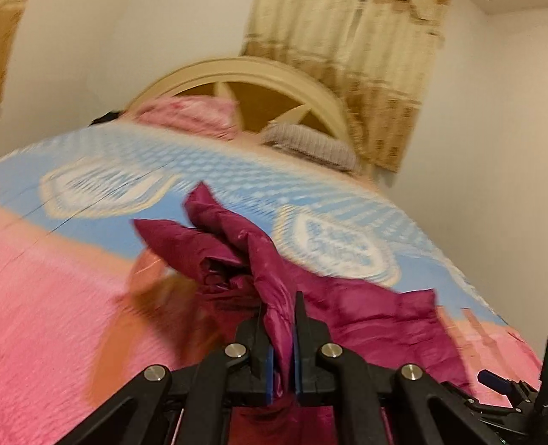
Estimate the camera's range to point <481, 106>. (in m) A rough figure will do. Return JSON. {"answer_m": 1.4}
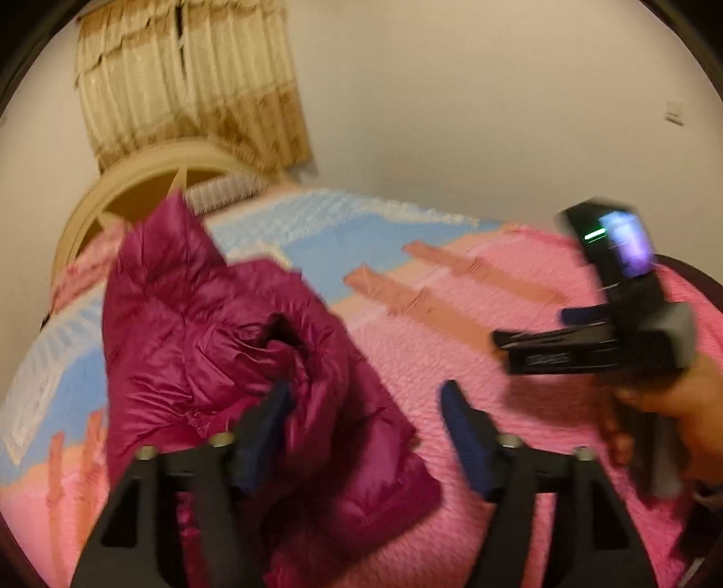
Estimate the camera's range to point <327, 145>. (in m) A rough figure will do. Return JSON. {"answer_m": 1.7}
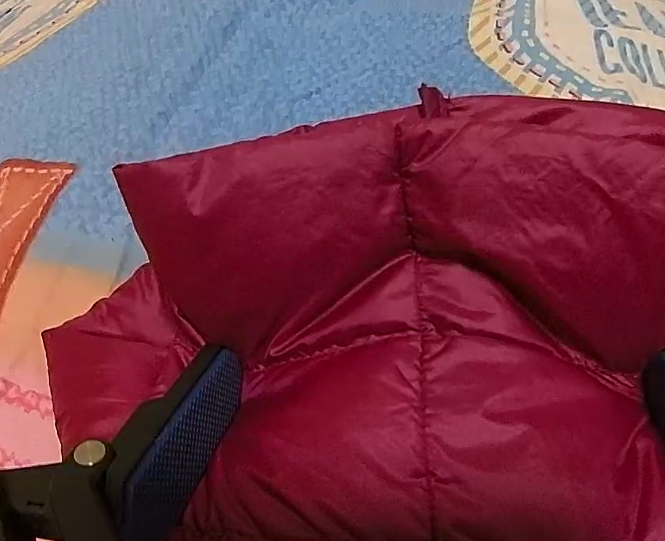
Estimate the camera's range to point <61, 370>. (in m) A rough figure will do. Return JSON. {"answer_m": 0.1}
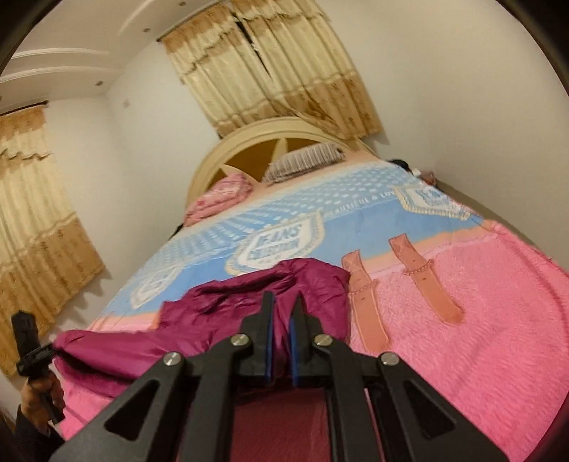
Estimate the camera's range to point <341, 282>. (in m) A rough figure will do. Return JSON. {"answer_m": 0.4}
